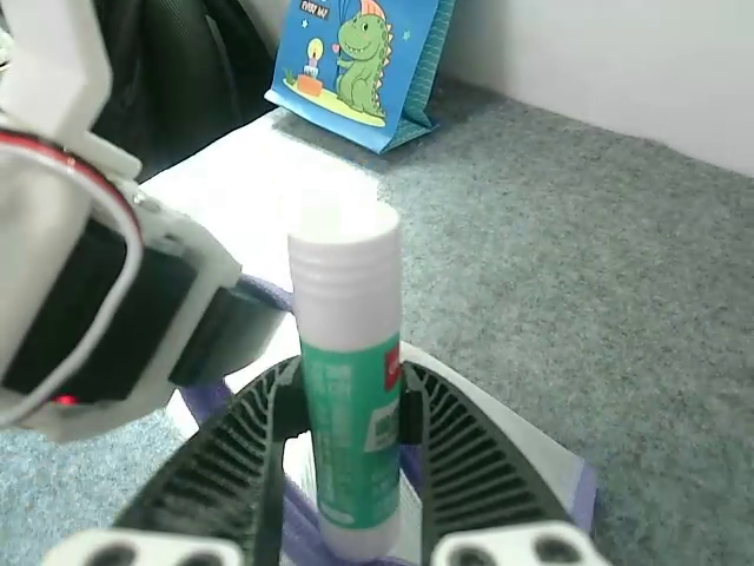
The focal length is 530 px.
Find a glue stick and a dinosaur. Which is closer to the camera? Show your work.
Glue stick: at (351, 425), depth: about 11.5 cm
Dinosaur: at (365, 59), depth: about 48.5 cm
Depths: 11.5 < 48.5
Answer: glue stick
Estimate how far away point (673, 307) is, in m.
0.349
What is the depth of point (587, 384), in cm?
32.2
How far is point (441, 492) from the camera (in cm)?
8.7
